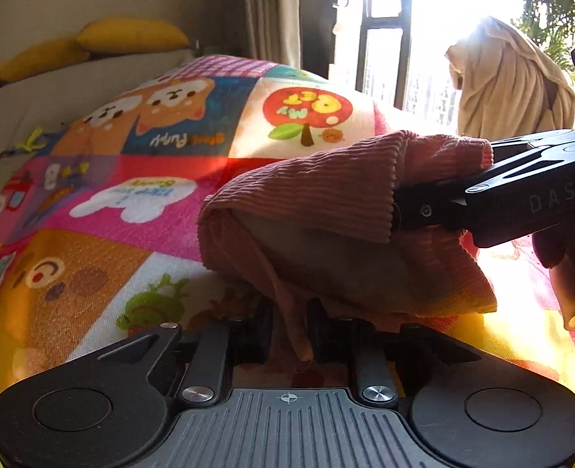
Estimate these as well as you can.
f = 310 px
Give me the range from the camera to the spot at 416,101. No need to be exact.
2.50 metres

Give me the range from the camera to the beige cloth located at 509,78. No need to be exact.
0.67 metres

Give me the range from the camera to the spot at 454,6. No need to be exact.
1.72 metres

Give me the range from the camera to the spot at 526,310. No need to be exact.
0.21 metres

